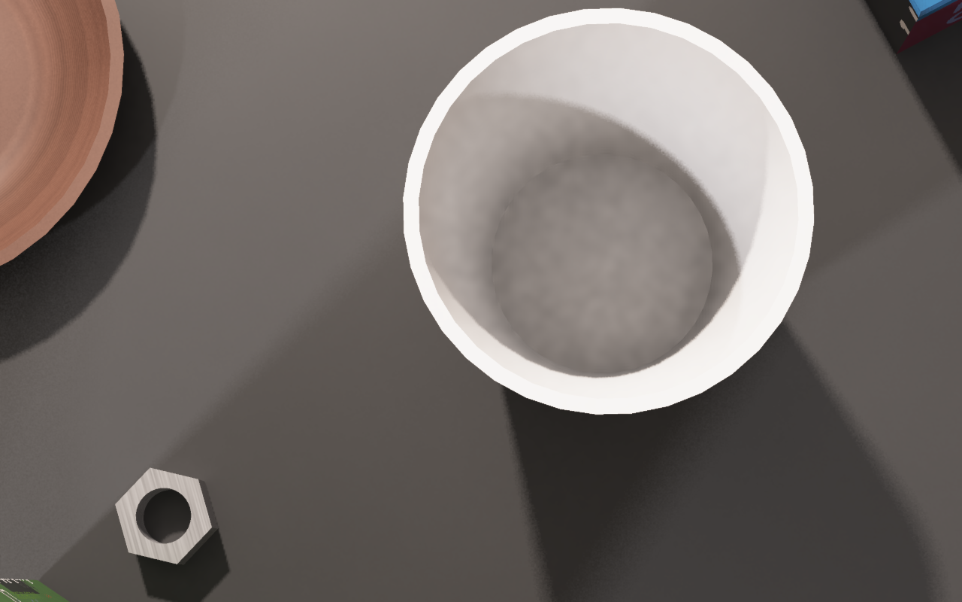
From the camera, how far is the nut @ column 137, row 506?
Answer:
21.6 in
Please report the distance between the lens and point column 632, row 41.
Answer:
19.4 in
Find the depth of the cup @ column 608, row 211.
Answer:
22.0 in
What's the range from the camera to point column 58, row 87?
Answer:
22.3 in
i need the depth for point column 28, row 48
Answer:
22.4 in
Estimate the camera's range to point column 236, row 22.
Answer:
22.5 in
